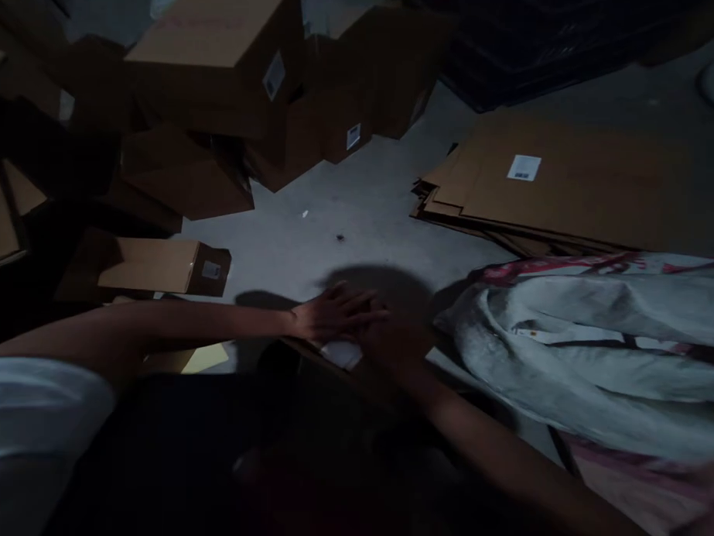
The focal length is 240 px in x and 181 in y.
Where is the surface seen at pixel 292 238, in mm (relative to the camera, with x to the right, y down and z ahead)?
(-193, -114, 685)

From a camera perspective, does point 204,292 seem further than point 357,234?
No

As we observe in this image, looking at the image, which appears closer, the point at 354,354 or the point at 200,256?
the point at 354,354

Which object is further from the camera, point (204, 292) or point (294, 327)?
point (204, 292)

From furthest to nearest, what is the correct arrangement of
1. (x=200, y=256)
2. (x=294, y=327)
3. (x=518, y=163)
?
(x=518, y=163)
(x=200, y=256)
(x=294, y=327)

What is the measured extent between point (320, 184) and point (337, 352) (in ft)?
2.073

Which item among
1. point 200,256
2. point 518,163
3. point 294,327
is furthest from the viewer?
point 518,163

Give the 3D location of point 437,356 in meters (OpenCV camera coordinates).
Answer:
(0.179, 0.276, 0.622)

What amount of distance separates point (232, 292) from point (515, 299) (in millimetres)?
617

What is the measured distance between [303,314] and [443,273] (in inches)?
16.30

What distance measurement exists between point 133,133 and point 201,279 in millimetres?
472

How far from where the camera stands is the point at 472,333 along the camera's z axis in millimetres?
410

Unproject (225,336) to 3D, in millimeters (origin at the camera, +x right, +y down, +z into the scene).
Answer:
(-170, 119, 282)

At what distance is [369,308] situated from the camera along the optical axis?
436 millimetres

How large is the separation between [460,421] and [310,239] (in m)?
0.571

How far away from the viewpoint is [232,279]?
64.1 centimetres

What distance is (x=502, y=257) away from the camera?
2.322 feet

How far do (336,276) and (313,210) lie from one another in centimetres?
27.5

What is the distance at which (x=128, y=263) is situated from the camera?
1.373 feet

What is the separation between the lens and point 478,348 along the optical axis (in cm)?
40.3

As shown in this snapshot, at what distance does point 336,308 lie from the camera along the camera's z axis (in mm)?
437

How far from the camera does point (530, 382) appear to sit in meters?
0.378

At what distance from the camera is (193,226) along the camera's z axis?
673mm
